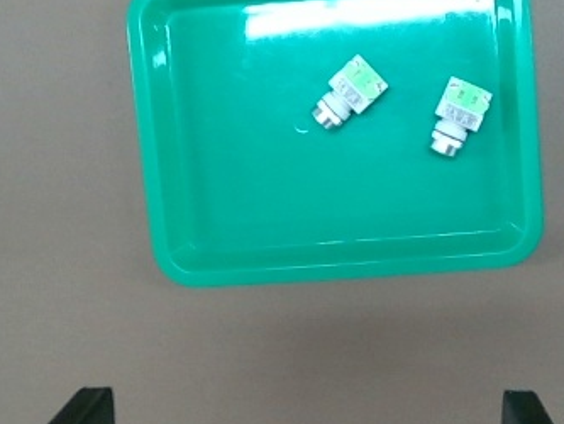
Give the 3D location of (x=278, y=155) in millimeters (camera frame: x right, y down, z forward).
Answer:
(-2, -51, 583)

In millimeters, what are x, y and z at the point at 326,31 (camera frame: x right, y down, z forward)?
(38, -155, 554)

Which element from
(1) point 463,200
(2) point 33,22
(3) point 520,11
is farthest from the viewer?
(2) point 33,22

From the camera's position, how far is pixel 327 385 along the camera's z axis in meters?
0.624

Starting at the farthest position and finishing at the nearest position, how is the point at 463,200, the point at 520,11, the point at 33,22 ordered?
the point at 33,22, the point at 463,200, the point at 520,11

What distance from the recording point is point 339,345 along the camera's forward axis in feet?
2.014

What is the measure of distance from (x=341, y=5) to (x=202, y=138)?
16.9 centimetres

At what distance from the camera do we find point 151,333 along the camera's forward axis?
0.644 metres

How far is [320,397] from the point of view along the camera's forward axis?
2.061ft

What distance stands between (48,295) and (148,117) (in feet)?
0.700

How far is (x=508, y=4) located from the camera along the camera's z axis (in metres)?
0.508

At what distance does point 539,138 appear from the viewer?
0.518 m

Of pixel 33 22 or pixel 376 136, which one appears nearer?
pixel 376 136

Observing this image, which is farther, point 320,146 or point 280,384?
point 280,384

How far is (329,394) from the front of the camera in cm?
62.6

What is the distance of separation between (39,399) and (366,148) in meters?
0.403

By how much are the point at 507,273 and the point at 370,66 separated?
21.9 cm

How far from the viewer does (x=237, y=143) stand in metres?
0.587

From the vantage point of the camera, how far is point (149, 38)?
559 mm

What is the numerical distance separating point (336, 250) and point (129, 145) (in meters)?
0.210

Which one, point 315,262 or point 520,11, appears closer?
point 520,11

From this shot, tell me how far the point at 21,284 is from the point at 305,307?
0.273 m

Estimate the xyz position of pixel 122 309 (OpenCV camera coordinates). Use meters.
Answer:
(-0.147, 0.090, 0.645)
